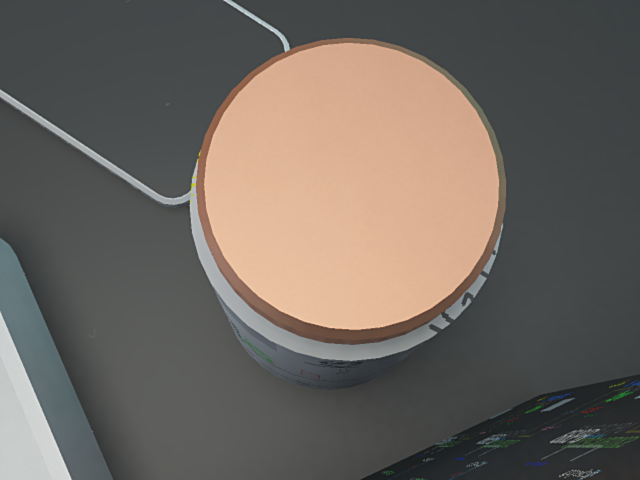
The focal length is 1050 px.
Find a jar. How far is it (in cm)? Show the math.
Position in the image: (346, 208)
Endpoints: (276, 56), (421, 345)
Apparent size = sqrt((421 - 276)^2 + (345 - 56)^2) = 323 px
Physical size: about 7.4 cm
Distance from the camera = focal length * physical size / apparent size = 1050 * 7.4 / 323 = 24.1 cm
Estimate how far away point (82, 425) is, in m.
0.354
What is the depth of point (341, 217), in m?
0.228
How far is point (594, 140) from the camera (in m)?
0.393
